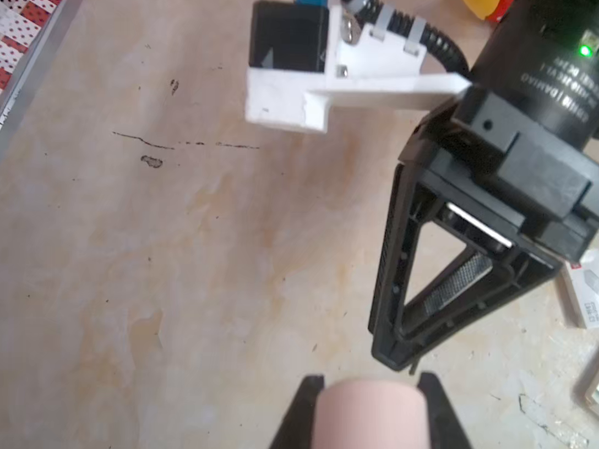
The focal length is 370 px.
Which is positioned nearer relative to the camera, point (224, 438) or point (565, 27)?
point (565, 27)

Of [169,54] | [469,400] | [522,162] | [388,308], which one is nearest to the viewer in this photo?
[522,162]

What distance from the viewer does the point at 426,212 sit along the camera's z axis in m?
0.130

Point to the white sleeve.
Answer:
(588,296)

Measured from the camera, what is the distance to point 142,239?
0.367 meters

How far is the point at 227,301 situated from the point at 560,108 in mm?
285

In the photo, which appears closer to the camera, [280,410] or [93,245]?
[280,410]

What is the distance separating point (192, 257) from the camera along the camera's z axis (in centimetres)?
35.3

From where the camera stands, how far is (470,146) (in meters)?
0.122

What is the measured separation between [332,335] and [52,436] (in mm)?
227

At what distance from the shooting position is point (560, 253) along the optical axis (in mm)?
114

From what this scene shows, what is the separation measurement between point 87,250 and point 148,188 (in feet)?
0.229

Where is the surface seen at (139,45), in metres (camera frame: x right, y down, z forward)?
(-0.164, -0.179, 0.416)

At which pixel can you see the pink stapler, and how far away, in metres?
(369,436), 0.065 metres

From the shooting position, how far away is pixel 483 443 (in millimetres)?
274

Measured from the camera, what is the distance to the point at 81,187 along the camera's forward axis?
39.1 centimetres

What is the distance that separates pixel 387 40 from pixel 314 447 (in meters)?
0.137

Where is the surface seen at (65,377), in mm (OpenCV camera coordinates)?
(-182, 112, 355)

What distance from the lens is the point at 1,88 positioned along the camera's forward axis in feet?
1.501
